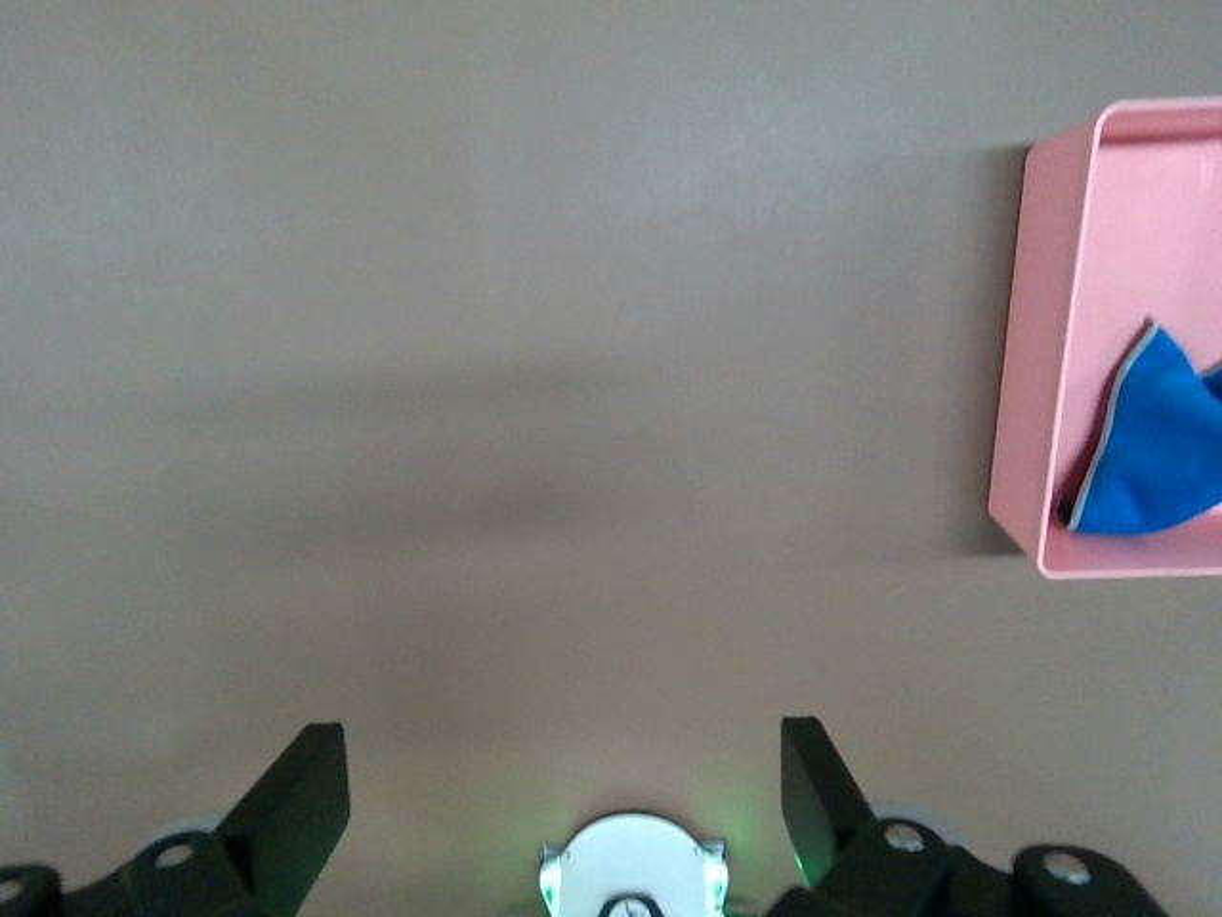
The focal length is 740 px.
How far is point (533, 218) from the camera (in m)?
0.58
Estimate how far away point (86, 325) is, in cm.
60.9
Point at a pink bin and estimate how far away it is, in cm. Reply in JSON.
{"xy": [1121, 191], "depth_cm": 56.0}
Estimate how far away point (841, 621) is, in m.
0.67
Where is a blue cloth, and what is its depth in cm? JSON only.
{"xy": [1156, 467], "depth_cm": 56.0}
